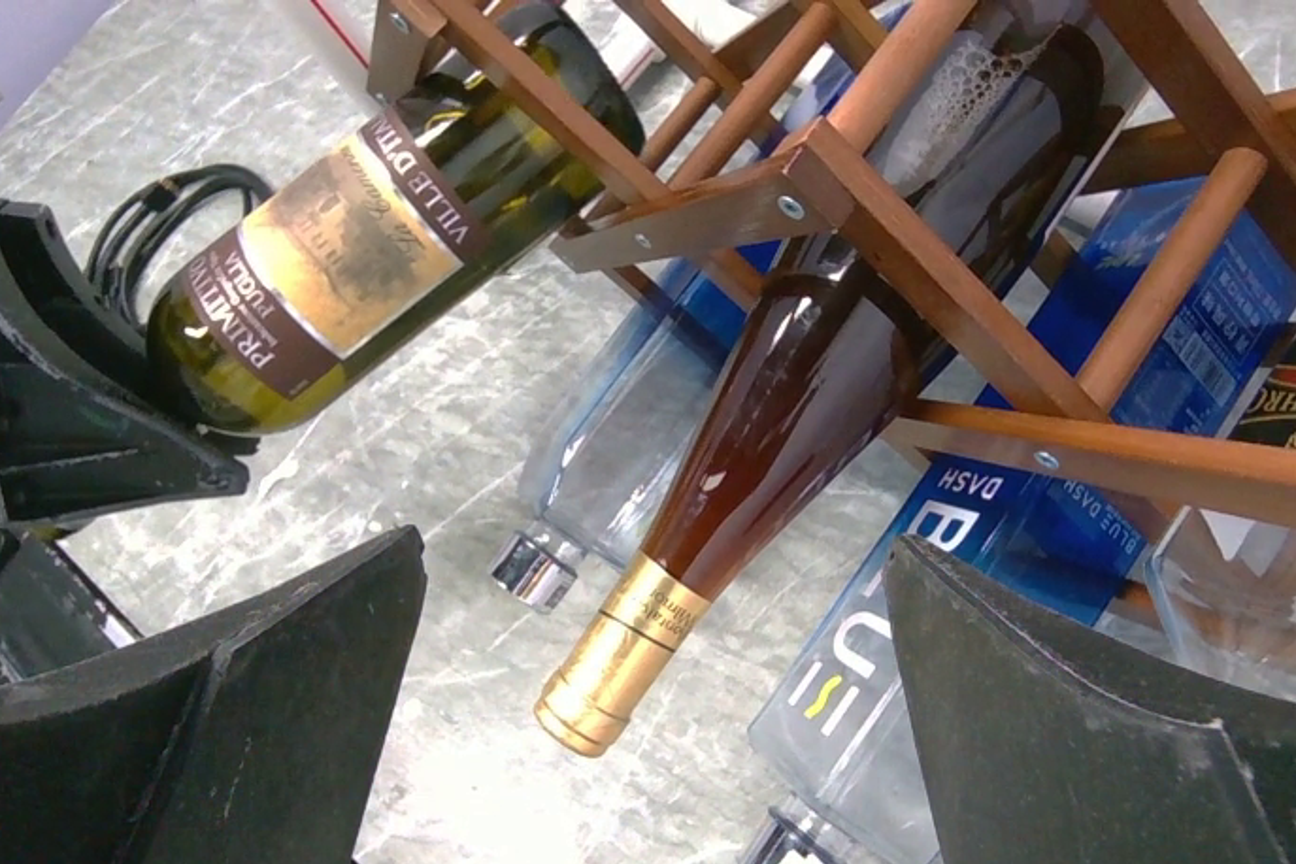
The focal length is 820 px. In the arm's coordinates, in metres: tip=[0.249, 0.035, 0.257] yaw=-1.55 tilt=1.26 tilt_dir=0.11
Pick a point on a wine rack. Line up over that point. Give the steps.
Wine rack: pixel (1246, 136)
Spot straight below the gripper: (792, 664)
Gap right in the image ~ 0.154 m
Gap up in the image ~ 0.135 m
Image right, in the arm's axes = (cos(yaw), sin(yaw)) = (cos(-1.55), sin(-1.55)) = (0.021, -1.000)
Image up, in the arm's axes = (-sin(yaw), cos(yaw)) = (1.000, 0.021)
Move = gap right * image right + gap up * image up = 0.154 * (0.021, -1.000) + 0.135 * (1.000, 0.021) = (0.138, -0.151) m
Goal = tip + move = (0.249, 0.035) + (0.138, -0.151) = (0.387, -0.116) m
Distance to move = sqrt(0.138**2 + (-0.151)**2) = 0.205 m
Already lined up (within 0.02 m)? 0.205 >= 0.02, so no
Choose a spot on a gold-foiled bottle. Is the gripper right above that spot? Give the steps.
Gold-foiled bottle: pixel (451, 183)
Spot straight below the gripper: (792, 664)
Gap right in the image ~ -0.099 m
Gap up in the image ~ 0.159 m
Image right, in the arm's axes = (cos(yaw), sin(yaw)) = (cos(-1.55), sin(-1.55)) = (0.021, -1.000)
Image up, in the arm's axes = (-sin(yaw), cos(yaw)) = (1.000, 0.021)
Move = gap right * image right + gap up * image up = -0.099 * (0.021, -1.000) + 0.159 * (1.000, 0.021) = (0.157, 0.102) m
Goal = tip + move = (0.249, 0.035) + (0.157, 0.102) = (0.406, 0.137) m
Distance to move = sqrt(0.157**2 + 0.102**2) = 0.187 m
Lined up (within 0.02 m)? 0.187 >= 0.02, so no
